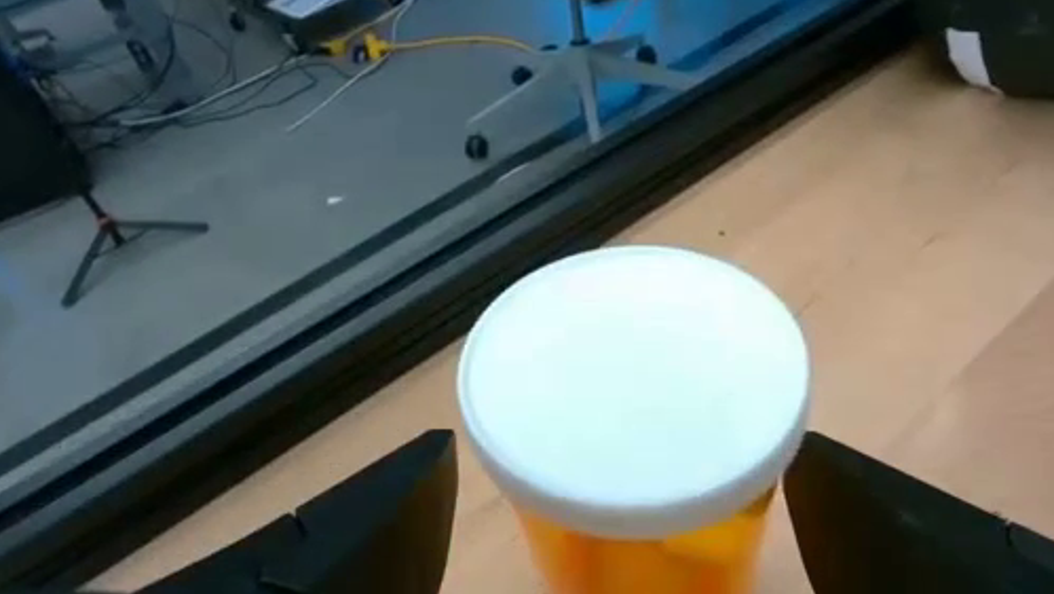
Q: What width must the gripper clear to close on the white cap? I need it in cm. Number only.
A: 4.2
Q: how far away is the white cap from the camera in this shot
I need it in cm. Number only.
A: 8.5
